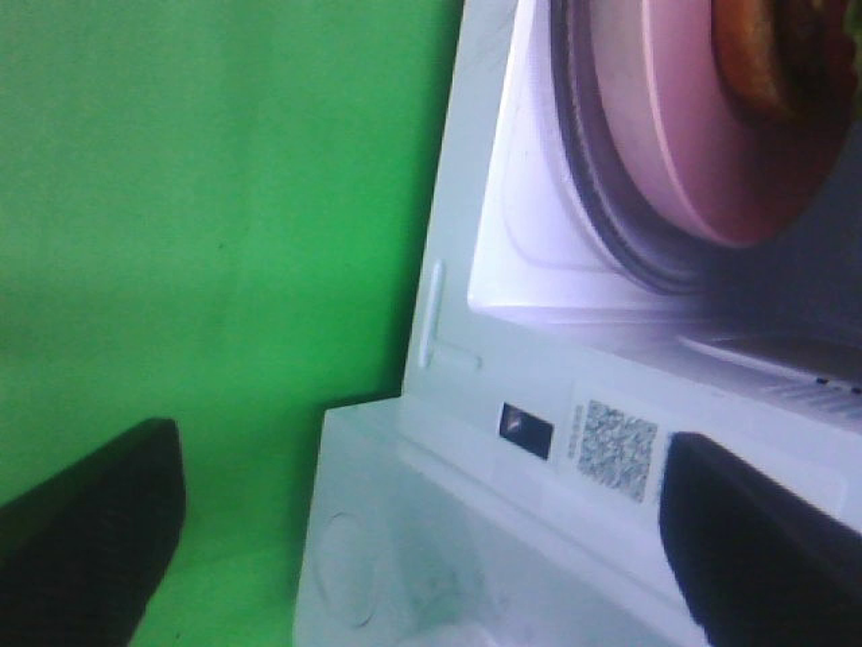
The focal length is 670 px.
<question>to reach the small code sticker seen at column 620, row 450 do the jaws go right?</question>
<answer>Yes.</answer>
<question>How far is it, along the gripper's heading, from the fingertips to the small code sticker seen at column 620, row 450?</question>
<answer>Approximately 0.059 m.</answer>
